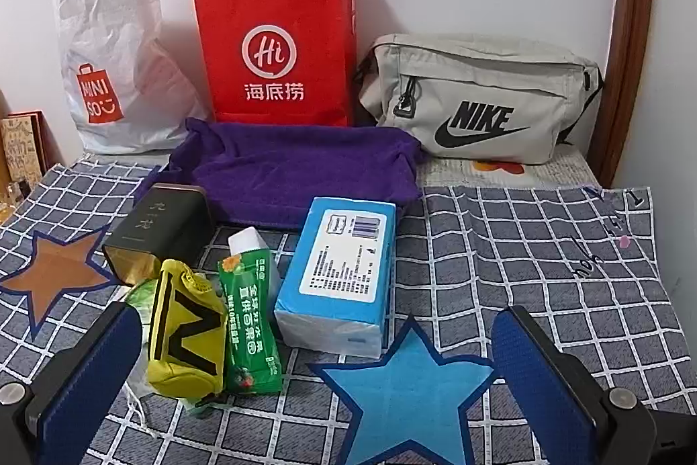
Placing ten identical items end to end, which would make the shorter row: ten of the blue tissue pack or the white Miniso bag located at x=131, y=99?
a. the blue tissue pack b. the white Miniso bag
a.
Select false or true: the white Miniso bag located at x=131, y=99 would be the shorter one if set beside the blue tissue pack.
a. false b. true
a.
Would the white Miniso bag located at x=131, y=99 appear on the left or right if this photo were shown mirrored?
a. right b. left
a.
